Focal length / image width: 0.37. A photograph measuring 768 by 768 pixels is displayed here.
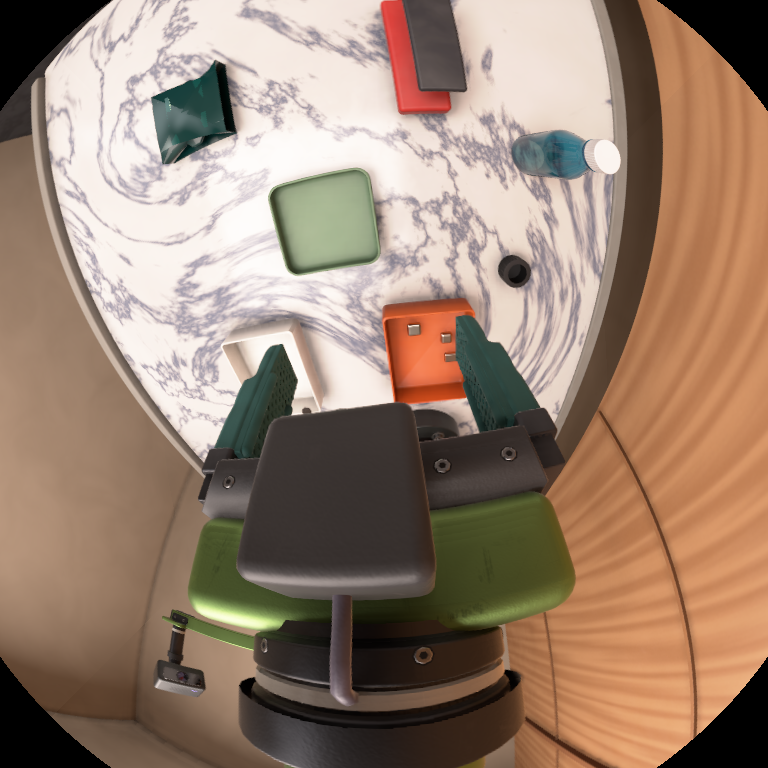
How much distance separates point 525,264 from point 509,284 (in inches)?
1.51

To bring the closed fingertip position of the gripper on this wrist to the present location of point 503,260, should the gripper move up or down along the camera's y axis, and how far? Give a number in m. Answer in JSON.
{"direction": "up", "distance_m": 0.156}

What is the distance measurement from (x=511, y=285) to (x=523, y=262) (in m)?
0.039

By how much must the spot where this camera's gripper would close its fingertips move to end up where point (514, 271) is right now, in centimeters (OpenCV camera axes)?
(20.1, -14.8, 21.1)

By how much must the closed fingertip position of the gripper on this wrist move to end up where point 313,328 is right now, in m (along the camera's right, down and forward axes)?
(-0.105, -0.069, 0.278)

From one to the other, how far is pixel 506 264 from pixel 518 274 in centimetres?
4.2

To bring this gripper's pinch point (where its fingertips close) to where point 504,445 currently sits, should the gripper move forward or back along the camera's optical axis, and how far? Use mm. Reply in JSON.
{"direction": "back", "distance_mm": 88}

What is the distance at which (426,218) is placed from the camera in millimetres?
326

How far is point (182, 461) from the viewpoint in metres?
1.898

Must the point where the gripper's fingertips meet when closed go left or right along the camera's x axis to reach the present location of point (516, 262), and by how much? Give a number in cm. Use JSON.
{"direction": "right", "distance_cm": 19.0}

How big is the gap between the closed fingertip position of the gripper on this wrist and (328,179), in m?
0.276

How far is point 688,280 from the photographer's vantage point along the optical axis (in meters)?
0.196

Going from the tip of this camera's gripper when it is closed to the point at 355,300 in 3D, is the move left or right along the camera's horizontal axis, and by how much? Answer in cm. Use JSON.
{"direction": "left", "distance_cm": 3.5}

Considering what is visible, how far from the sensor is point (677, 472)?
238mm

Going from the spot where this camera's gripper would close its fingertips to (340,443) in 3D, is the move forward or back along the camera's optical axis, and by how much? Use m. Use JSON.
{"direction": "back", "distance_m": 0.107}

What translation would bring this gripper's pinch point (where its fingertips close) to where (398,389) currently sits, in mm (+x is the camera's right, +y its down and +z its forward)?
(33, 29, 356)

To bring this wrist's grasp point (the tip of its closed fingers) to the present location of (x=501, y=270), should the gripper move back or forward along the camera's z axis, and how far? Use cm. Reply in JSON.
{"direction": "forward", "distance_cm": 20.0}

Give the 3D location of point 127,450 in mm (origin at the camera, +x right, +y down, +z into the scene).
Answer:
(-1747, 453, 1337)

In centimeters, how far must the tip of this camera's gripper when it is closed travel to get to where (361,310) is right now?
27.7

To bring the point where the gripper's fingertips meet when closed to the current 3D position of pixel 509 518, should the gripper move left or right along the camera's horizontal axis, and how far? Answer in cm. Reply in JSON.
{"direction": "right", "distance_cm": 3.5}
